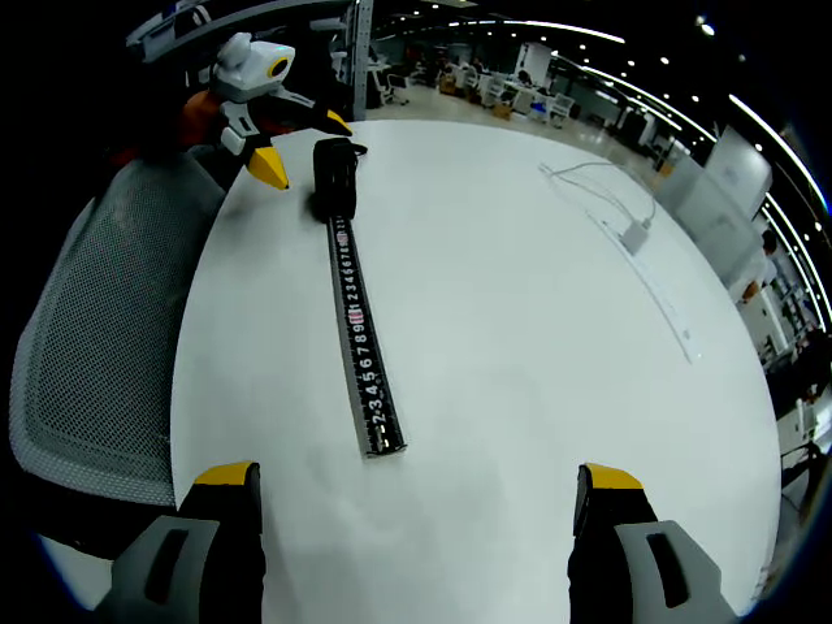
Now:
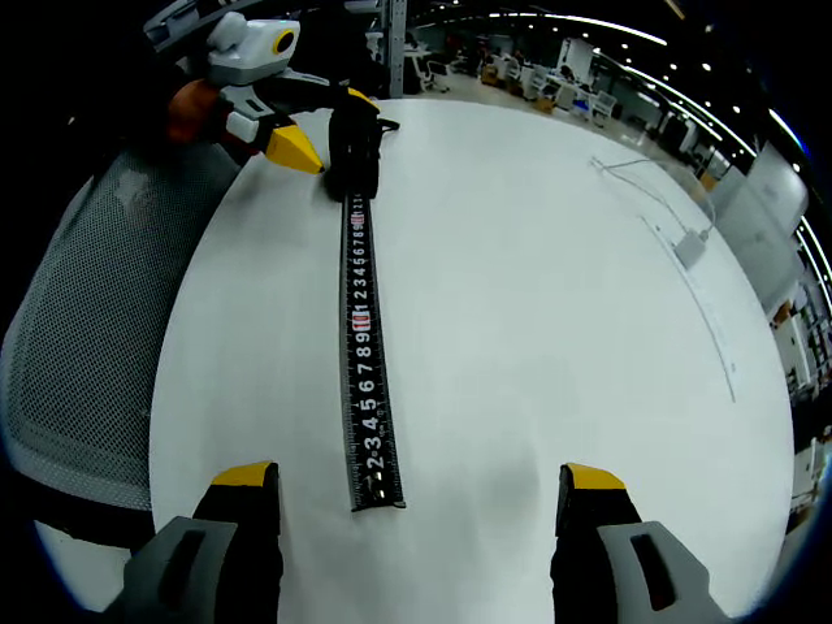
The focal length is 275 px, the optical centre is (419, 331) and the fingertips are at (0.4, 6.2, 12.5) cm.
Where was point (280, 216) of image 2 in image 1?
[272, 233]
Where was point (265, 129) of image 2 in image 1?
[249, 147]
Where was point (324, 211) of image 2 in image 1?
[311, 230]
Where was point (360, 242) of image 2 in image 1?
[347, 256]
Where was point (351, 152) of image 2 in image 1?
[334, 182]
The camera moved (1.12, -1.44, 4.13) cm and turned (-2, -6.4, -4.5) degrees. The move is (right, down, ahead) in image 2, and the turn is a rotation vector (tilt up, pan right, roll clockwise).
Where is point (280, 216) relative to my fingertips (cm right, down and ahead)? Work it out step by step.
Same point in image 1: (272, 233)
Lens distortion: large, but it mostly cancels out here
With the camera's turn undone = (272, 233) rotated by (2, 6.4, 4.5) degrees = (316, 218)
Shift in x = 316 - 280 = 36 px
Pixels from centre = 316 - 419 = -103 px
Depth = (focal length * move right - pixels from centre * move ahead) / shift = (275 * 1.12 - (-103) * 4.13) / 36 = (308 - (-425.39)) / 36 = 733.39 / 36 = 20.4 cm
Right of the camera: about -12.2 cm
Down from the camera: about -10.1 cm
Offset = (right, down, depth) - fingertips = (-12.2, -10.1, 20.4) - (0.4, 6.2, 12.5) = (-12.6, -16.3, 7.9) cm
Between the fingers? no
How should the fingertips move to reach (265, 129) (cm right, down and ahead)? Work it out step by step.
Same point in image 1: (249, 147)
Lens distortion: too large to triangulate
Depth: about 13.3 cm
Right of the camera: about -10.9 cm
Down from the camera: about -14.4 cm
Offset = (right, down, depth) - fingertips = (-10.9, -14.4, 13.3) - (0.4, 6.2, 12.5) = (-11.3, -20.6, 0.8) cm
Between the fingers? no
